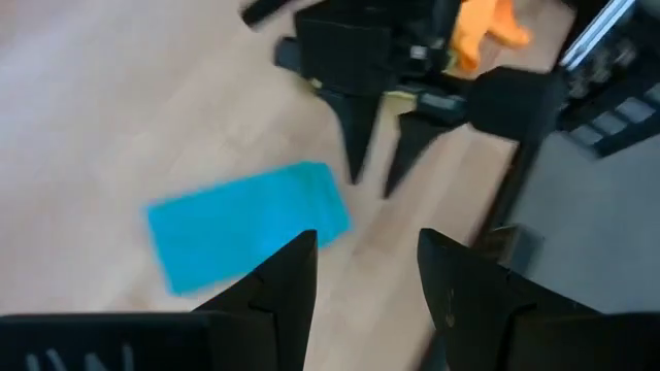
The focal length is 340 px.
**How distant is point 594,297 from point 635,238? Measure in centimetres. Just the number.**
37.1

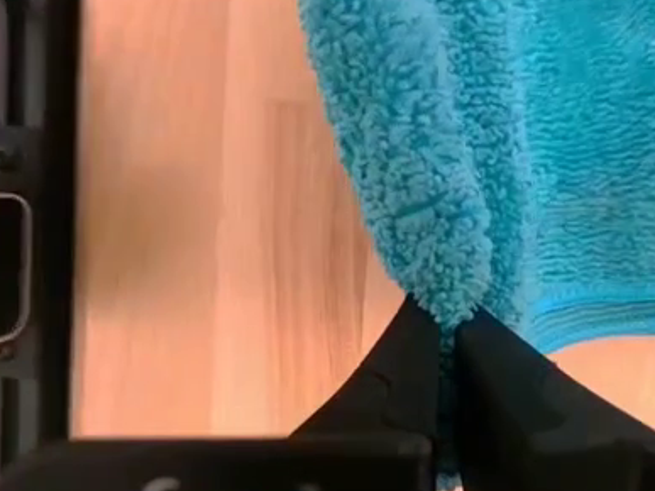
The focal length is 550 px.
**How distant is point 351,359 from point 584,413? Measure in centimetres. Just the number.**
11.4

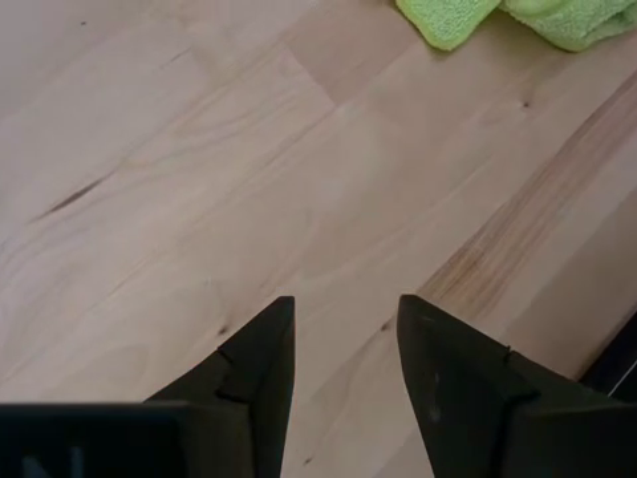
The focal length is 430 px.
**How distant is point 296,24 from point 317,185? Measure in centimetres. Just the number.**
8.4

